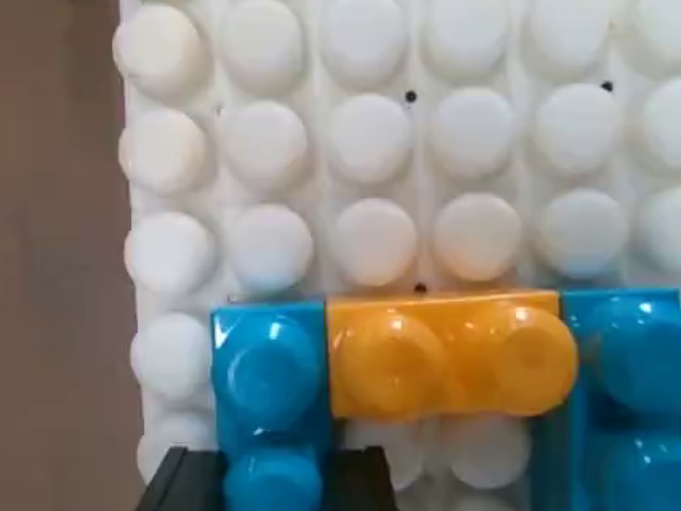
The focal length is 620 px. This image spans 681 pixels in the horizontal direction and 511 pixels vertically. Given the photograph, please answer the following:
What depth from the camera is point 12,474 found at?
0.739ft

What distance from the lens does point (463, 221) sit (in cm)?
18.8

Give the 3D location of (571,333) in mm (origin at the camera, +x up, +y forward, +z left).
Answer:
(-20, 161, -59)

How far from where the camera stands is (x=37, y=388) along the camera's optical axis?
22.5cm

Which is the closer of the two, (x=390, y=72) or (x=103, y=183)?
(x=390, y=72)

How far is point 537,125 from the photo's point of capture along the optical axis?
0.19 meters

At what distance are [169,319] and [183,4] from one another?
98mm

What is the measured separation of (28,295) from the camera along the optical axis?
0.23m

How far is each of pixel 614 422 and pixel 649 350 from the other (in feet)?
0.07

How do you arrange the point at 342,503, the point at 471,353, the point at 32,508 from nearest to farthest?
the point at 342,503 < the point at 471,353 < the point at 32,508

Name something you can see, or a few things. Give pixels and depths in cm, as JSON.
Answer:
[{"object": "blue block", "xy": [274, 478], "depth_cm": 12.7}, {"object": "orange-yellow block", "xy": [447, 358], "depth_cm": 15.4}]

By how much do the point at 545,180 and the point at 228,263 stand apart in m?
0.10

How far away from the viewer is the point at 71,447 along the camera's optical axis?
0.23 m

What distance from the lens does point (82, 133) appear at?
8.92 inches

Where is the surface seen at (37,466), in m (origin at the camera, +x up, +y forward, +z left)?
(-0.080, 0.225, 0.114)

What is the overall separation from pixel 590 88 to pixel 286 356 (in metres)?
0.12

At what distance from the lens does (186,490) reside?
0.12 m

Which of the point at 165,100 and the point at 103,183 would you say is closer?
the point at 165,100
